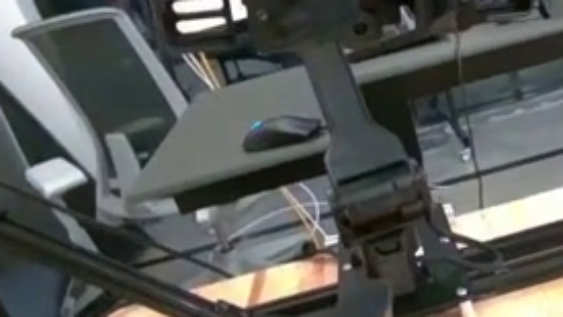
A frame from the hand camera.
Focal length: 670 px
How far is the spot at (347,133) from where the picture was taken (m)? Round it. The camera is 0.59 meters from the spot at (347,133).
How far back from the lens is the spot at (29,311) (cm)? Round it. The spot at (29,311) sits about 167 centimeters away.
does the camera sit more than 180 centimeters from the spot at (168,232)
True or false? True.
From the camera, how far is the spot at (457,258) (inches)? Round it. Estimated at 24 inches.
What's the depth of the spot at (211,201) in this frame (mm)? I'd estimate 1040 millimeters.
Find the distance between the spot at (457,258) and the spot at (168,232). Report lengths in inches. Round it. About 92 inches.
